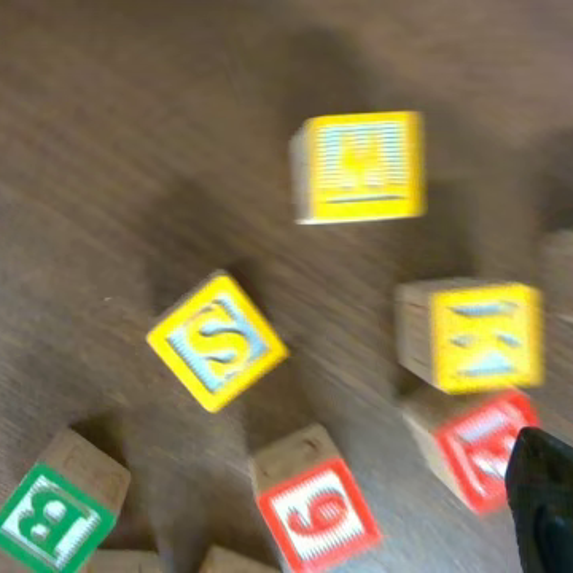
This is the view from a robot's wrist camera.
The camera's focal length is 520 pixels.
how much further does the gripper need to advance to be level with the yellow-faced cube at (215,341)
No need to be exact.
About 6 cm, forward only.

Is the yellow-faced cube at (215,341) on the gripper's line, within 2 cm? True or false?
True

